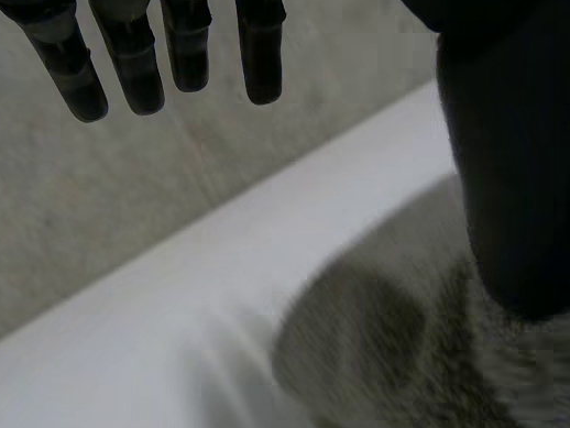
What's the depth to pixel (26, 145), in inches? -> 20.6 inches or so.
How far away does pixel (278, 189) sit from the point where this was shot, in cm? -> Pixel (278, 189) sits about 59.3 centimeters away.
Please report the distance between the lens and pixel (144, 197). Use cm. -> 59.1 centimeters or so.
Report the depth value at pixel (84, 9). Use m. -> Around 0.528 meters.
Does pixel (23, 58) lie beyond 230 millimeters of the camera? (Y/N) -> Y
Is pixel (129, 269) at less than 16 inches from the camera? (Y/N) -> N
